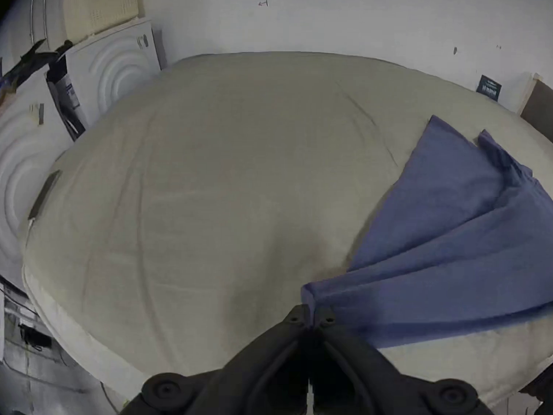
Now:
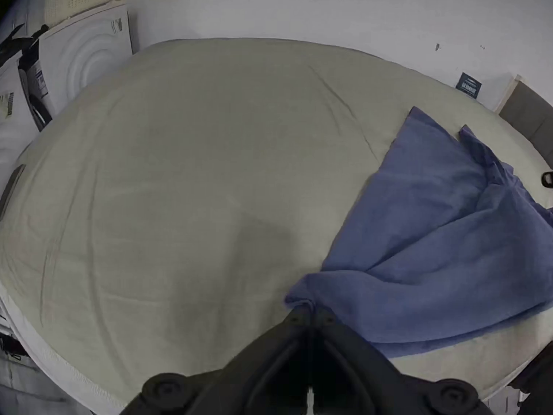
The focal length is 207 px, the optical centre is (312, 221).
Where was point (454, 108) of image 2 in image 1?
[475, 113]
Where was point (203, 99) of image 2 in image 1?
[237, 114]
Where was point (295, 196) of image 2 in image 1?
[324, 201]
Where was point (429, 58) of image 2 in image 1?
[449, 62]
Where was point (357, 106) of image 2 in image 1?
[379, 117]
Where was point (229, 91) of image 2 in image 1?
[261, 106]
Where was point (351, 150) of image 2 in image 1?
[374, 159]
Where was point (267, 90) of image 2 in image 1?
[296, 105]
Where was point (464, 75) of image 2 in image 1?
[483, 77]
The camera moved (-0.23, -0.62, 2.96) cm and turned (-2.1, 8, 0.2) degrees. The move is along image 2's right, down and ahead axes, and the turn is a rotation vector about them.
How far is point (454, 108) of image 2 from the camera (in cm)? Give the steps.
Same point in image 1: (475, 113)
Lens distortion: too large to triangulate
Depth ~ 50.2 cm
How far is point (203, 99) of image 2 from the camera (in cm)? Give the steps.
Same point in image 1: (237, 114)
Lens distortion: too large to triangulate
Depth ~ 27.0 cm
